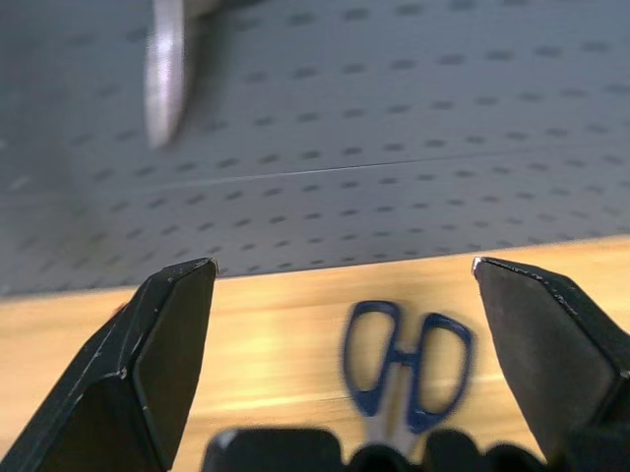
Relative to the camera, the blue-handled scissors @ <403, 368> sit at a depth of 239 mm.
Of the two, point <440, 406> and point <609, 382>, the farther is point <440, 406>.
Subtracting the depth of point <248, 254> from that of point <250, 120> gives -80 mm.
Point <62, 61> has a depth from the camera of 176 mm.
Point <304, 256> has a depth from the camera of 291 mm.
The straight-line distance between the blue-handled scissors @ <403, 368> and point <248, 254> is 132 mm.
